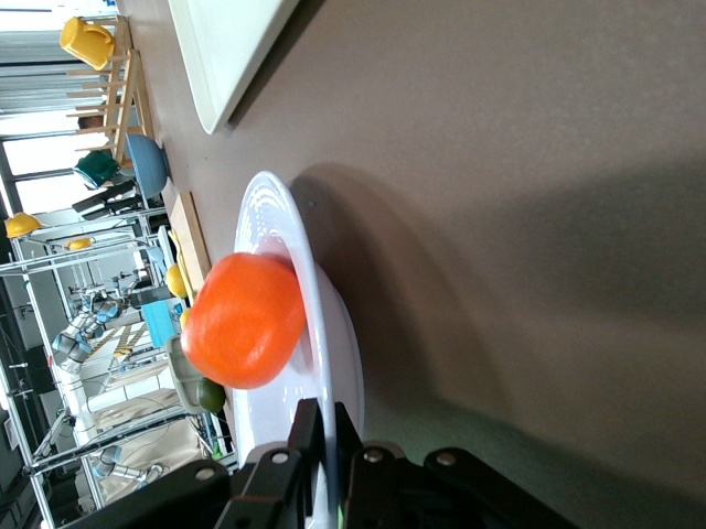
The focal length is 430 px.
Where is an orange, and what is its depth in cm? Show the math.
Pixel: (241, 333)
Endpoints: (217, 382), (275, 259)
Size in pixels = √((275 - 217)² + (382 - 259)²) = 136 px
Actual size ≈ 6.8 cm
Depth = focal length × actual size / size in pixels = 430 × 6.8 / 136 = 21.5 cm
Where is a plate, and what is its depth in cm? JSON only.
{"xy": [324, 371], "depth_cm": 13.5}
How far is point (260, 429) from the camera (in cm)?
30.2
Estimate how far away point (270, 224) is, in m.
0.222
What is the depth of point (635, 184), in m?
0.079
